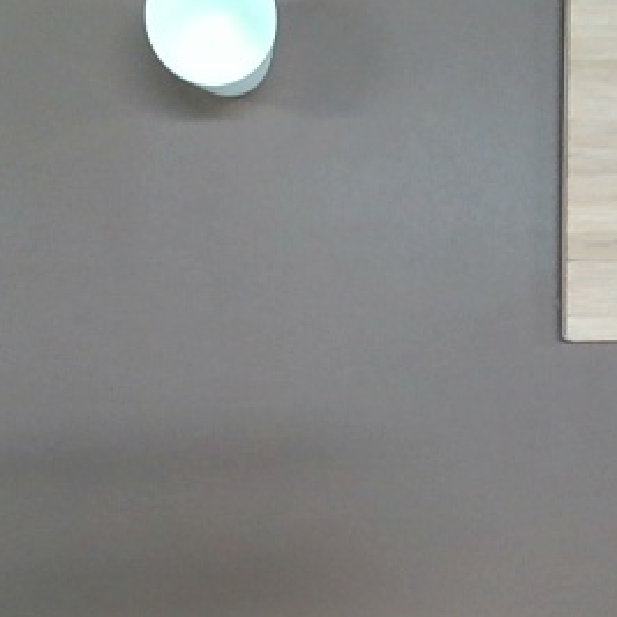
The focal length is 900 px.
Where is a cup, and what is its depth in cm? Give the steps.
Pixel: (209, 1)
Endpoints: (146, 21), (276, 21)
Apparent span = 276 − 146 = 130 px
Physical span ≈ 7.6 cm
Depth = focal length × physical span / apparent span = 900 × 7.6 / 130 = 52.6 cm
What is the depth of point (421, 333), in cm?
62.9
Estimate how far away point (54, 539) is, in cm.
63.9
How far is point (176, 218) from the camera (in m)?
0.611
